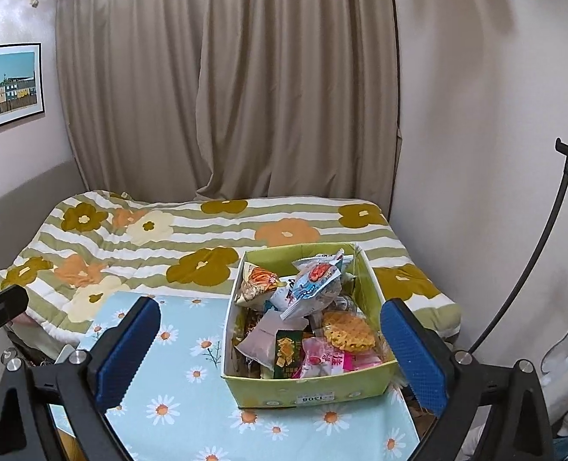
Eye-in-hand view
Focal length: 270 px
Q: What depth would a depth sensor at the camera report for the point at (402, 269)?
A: The point at (402, 269) sits 35.5 inches from the camera.
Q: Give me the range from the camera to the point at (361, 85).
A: The point at (361, 85) is at a depth of 50.8 inches.
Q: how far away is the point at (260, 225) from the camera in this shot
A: The range from the camera to the point at (260, 225) is 50.1 inches.
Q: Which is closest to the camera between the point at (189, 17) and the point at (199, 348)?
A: Out of the point at (189, 17) and the point at (199, 348), closest to the camera is the point at (199, 348).
